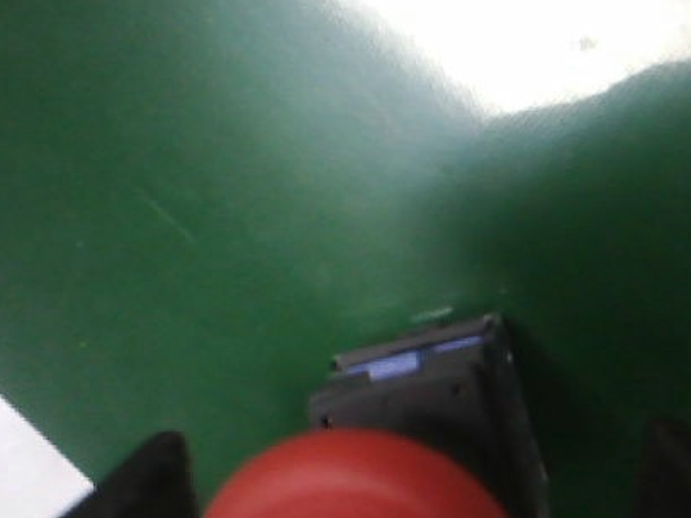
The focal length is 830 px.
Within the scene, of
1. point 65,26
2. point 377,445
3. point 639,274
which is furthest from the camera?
point 65,26

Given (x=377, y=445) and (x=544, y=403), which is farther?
(x=544, y=403)

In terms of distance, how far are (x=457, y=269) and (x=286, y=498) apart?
0.069 metres

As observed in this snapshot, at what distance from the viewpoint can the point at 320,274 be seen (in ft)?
0.517

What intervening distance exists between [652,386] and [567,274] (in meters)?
0.025

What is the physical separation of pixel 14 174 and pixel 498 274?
96mm

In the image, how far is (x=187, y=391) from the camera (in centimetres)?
16.6

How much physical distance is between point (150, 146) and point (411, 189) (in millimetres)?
51

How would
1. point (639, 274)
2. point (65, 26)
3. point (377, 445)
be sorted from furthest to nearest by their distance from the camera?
point (65, 26), point (639, 274), point (377, 445)

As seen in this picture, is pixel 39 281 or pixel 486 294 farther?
pixel 39 281

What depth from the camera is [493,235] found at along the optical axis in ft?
0.489

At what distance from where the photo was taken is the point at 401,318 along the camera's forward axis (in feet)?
0.507

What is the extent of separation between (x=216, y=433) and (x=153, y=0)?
83 millimetres

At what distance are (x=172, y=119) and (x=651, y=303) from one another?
0.310 ft

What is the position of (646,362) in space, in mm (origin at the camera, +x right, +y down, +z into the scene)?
(53, 18, 145)

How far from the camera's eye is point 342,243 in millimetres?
156

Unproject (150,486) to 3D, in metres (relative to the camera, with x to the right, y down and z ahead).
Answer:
(-0.022, 0.026, 0.099)

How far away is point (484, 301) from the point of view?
0.494 ft

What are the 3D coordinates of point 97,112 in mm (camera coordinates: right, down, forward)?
(-47, -28, 165)

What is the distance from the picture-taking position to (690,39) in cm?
13.8

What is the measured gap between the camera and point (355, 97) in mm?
153

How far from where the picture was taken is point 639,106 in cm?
14.1
